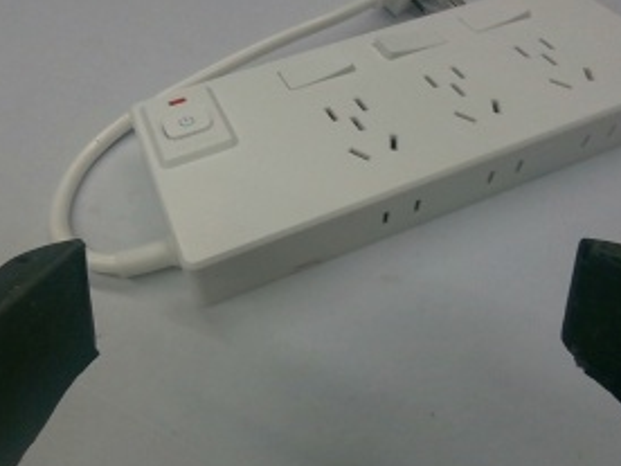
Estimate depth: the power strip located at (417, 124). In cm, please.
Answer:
18.2 centimetres.
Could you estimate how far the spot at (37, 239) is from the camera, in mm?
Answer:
181 millimetres.
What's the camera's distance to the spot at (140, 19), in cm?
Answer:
27.6 centimetres.
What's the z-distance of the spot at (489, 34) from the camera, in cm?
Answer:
21.3 centimetres.
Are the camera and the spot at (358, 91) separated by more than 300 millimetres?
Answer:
No.
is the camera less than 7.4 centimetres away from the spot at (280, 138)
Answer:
No.
